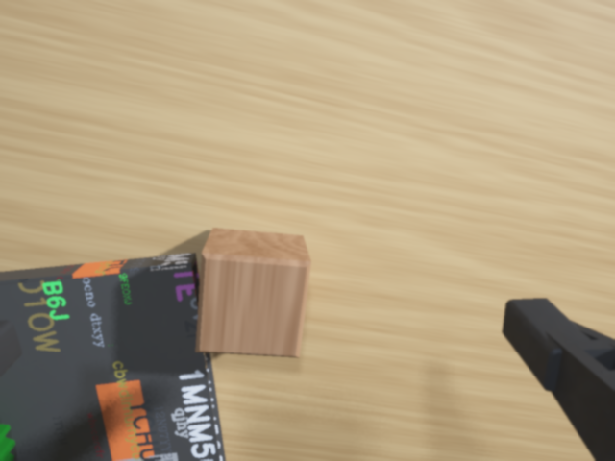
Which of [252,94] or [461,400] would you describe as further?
[461,400]

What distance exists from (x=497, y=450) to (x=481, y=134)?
133 millimetres

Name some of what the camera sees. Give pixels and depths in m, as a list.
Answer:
- cube (253, 293): 0.130 m

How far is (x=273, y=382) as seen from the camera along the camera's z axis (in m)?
0.17

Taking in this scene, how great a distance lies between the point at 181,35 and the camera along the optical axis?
0.458ft

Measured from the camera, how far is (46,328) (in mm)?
148

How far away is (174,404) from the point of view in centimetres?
15.9

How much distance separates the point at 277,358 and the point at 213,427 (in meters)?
0.03

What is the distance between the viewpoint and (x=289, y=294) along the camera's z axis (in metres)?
0.13

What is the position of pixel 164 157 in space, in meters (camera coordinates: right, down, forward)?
(-0.047, -0.024, 0.149)

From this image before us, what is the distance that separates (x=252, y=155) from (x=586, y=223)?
12.6cm

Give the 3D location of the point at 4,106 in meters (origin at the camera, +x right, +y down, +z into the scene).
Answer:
(-0.094, -0.039, 0.140)

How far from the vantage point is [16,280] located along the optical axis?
0.471 ft

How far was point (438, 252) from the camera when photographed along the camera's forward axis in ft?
0.55

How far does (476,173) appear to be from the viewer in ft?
0.53

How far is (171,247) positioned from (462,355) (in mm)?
119

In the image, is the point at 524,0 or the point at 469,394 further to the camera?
the point at 469,394
